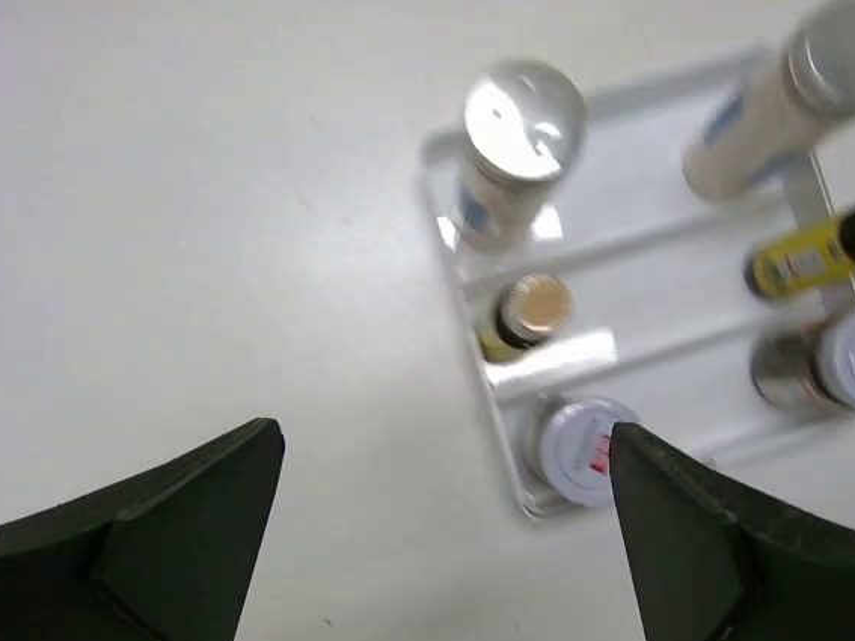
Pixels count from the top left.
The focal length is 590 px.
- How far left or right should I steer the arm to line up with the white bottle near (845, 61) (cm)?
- I'd say 19.2 cm to the right.
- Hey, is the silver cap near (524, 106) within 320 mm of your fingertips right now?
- yes
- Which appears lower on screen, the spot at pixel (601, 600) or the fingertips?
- The spot at pixel (601, 600) is lower in the image.
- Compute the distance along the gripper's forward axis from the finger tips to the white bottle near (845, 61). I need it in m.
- 0.220 m from the fingertips.
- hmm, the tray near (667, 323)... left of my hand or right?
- Hmm, right.
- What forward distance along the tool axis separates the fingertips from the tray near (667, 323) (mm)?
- Roughly 219 mm ahead of the tips.
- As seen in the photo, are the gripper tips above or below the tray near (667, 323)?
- The gripper tips appear below the tray near (667, 323) in the photo.
